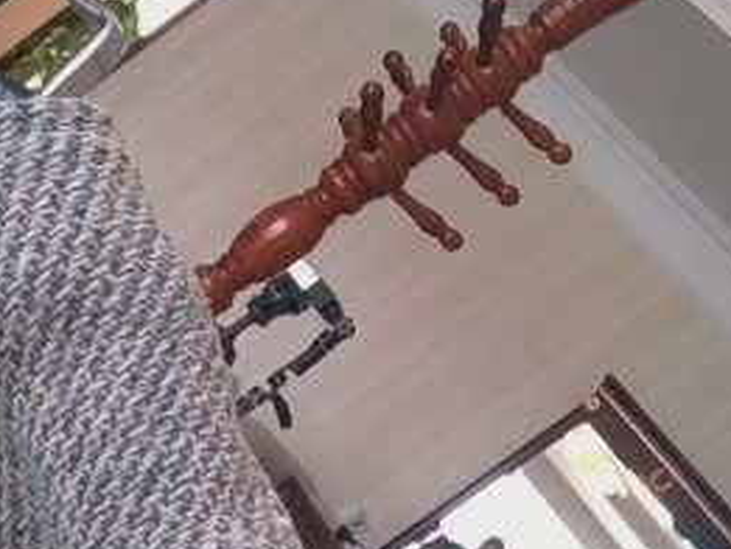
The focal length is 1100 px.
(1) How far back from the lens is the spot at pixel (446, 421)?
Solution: ~150.2 inches.
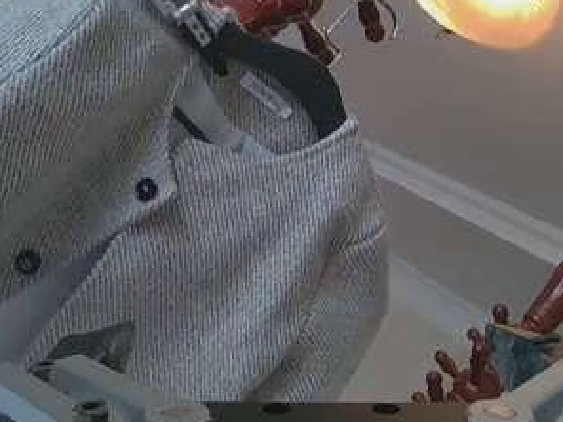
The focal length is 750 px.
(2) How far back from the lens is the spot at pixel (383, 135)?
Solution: ~161.2 inches.
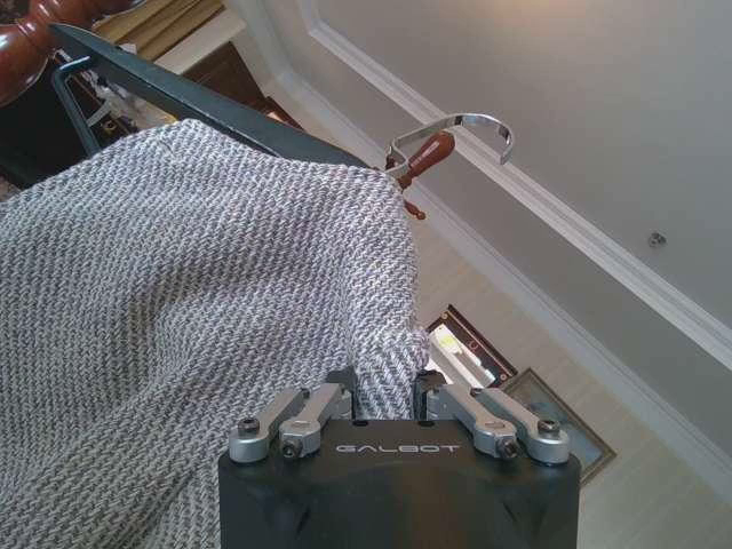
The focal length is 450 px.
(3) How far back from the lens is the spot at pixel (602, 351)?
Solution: ~133.0 inches.
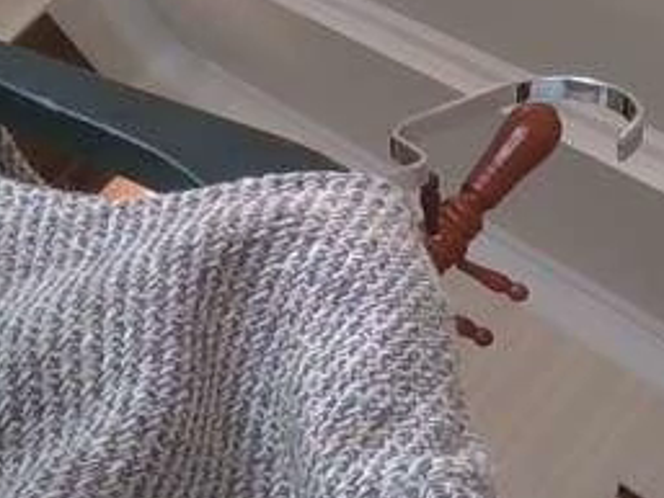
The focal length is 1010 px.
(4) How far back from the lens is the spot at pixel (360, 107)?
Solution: ~173.0 inches.
